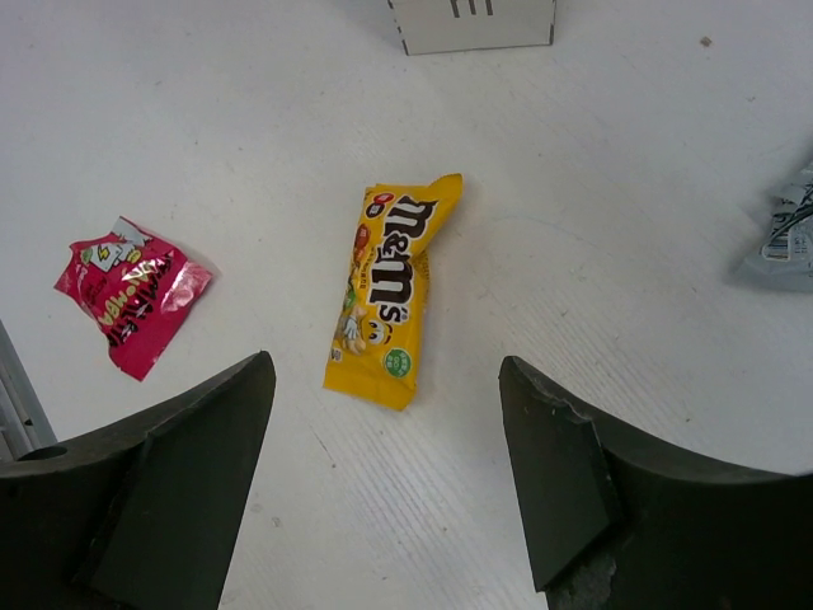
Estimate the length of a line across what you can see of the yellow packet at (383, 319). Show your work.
Real size ≈ 12.6 cm
Opposite edges: (366, 398), (414, 187)
Size in the image = √((414 - 366)² + (398 - 187)²) = 216 px
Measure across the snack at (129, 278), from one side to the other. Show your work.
Real size ≈ 7.2 cm
Opposite edges: (97, 325), (158, 237)
Size in the image = √((158 - 97)² + (325 - 237)²) = 107 px
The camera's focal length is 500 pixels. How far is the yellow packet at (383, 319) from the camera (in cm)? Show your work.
Distance from the camera = focal length · real size / size in the image = 500 · 12.6 / 216 = 29.2 cm
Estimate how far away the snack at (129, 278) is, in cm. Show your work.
Distance from the camera = focal length · real size / size in the image = 500 · 7.2 / 107 = 33.6 cm
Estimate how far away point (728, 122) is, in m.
0.274
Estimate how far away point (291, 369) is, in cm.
30.7
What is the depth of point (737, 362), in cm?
25.1
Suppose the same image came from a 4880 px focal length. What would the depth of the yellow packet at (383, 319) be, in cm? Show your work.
Distance from the camera = focal length · real size / size in the image = 4880 · 12.6 / 216 = 284.7 cm
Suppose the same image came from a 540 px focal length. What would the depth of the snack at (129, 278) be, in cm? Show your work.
Distance from the camera = focal length · real size / size in the image = 540 · 7.2 / 107 = 36.3 cm
